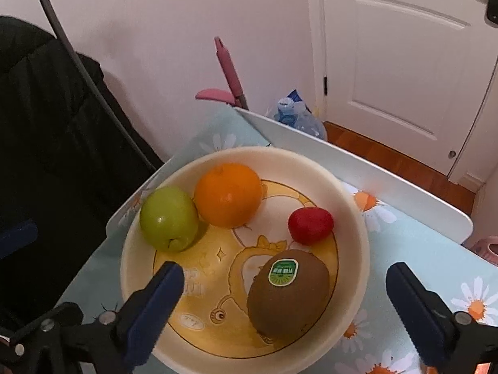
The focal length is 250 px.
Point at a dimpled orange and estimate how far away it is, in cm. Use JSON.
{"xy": [228, 195], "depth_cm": 18.7}
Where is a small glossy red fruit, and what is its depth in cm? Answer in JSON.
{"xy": [309, 225], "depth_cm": 18.3}
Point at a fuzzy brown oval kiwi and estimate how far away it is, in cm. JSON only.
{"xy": [288, 294], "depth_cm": 14.1}
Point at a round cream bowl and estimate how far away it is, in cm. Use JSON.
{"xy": [357, 227], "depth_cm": 17.1}
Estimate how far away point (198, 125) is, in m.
0.775
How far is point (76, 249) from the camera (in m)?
0.287
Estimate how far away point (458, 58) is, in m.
0.642
